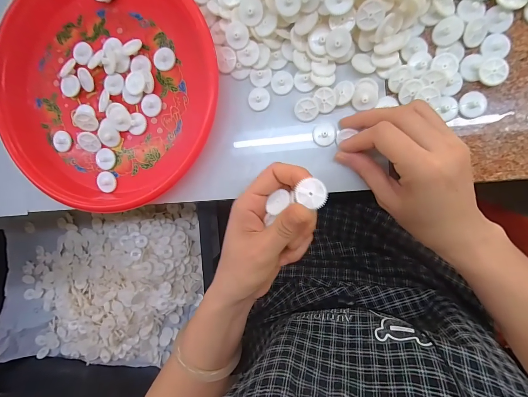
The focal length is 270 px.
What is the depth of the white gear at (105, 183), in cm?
29.2
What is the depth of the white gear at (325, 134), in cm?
25.5
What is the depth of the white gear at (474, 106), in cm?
23.4
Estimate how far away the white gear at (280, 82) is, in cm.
25.9
